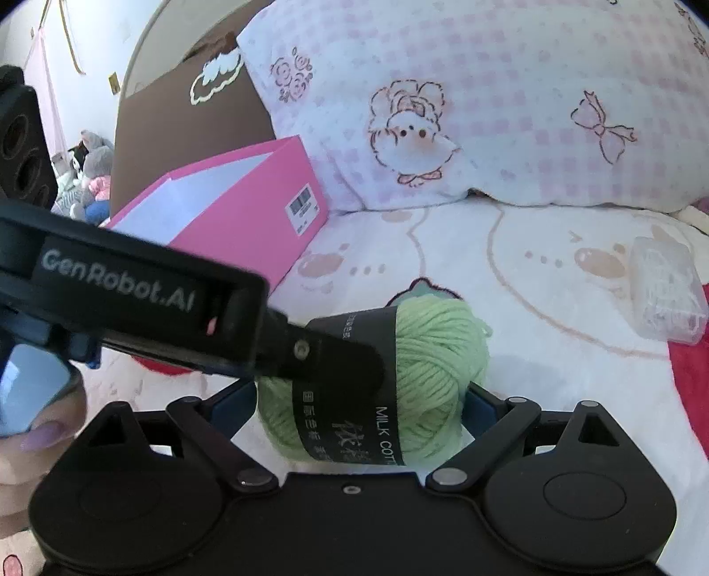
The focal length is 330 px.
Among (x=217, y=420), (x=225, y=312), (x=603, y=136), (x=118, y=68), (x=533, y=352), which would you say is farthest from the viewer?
(x=118, y=68)

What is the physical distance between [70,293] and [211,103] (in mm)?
580

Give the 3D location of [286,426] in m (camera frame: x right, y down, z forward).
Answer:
(-0.028, 0.052, 0.136)

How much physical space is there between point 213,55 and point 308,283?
0.499m

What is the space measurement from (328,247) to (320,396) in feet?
0.813

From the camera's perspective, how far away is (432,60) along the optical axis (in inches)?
10.92

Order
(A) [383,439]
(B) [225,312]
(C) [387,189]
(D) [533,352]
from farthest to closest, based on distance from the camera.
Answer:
1. (C) [387,189]
2. (D) [533,352]
3. (A) [383,439]
4. (B) [225,312]

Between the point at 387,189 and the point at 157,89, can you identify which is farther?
the point at 157,89

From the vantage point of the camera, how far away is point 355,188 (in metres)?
0.356

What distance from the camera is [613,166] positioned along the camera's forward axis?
22.4cm

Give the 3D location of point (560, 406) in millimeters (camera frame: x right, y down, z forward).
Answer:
(123, 58, 159)

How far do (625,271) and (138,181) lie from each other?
2.793ft

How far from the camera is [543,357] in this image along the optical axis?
18.6cm

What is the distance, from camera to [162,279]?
0.056 meters

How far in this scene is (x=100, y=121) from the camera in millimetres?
930

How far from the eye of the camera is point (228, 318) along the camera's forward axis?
0.206ft

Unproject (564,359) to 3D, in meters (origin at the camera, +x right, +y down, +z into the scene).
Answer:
(0.137, 0.034, 0.179)

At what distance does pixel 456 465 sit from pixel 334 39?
43.7 cm

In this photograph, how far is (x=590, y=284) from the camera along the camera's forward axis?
209 mm

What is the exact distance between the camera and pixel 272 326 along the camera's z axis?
8.2cm

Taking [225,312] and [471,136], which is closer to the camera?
[225,312]

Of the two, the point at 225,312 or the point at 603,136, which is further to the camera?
the point at 603,136

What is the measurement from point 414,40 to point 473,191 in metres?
0.190
